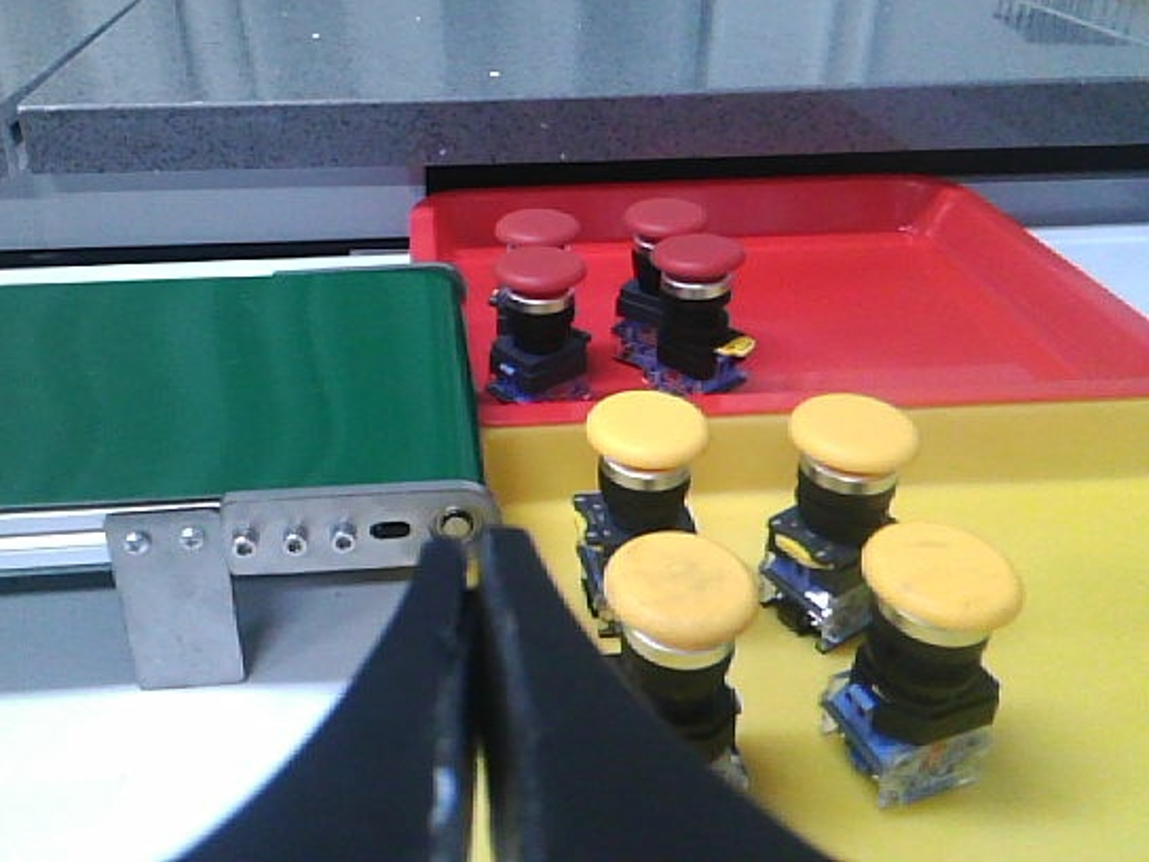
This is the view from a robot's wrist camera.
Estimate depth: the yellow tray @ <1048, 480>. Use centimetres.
Roughly 41.3 cm.
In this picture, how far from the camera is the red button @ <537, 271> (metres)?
Roughly 0.415 m.
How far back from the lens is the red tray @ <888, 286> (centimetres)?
Roughly 56.8 cm.
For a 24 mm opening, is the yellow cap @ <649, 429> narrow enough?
No.
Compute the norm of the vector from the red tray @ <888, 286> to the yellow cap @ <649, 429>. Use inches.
Roughly 12.2 in.
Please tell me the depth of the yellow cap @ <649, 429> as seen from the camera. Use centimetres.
Roughly 31.6 cm.
